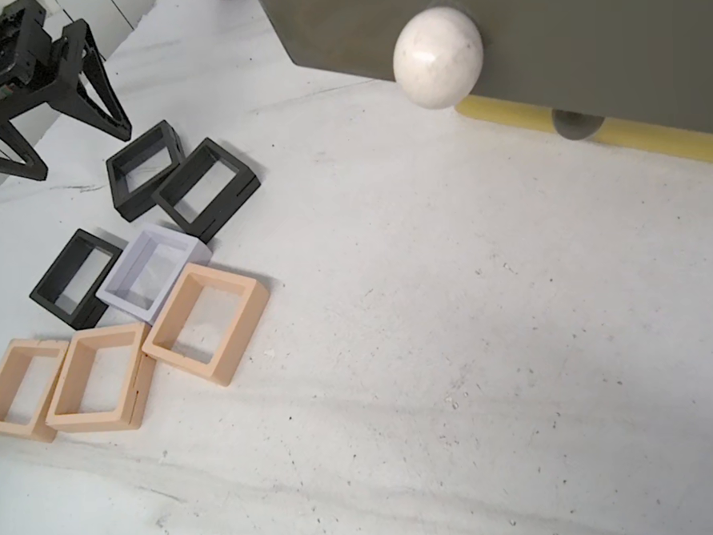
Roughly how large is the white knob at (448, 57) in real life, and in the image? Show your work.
Actual size ≈ 2.8 cm
Edges: (394, 57), (482, 57)
Size in pixels = 482 - 394 = 88 px
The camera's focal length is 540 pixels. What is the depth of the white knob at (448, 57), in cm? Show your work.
Depth = focal length × actual size / size in pixels = 540 × 2.8 / 88 = 17.2 cm
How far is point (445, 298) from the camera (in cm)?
33.2
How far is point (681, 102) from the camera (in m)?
0.15
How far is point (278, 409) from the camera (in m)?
0.34
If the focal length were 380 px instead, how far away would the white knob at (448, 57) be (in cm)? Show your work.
Depth = focal length × actual size / size in pixels = 380 × 2.8 / 88 = 12.1 cm
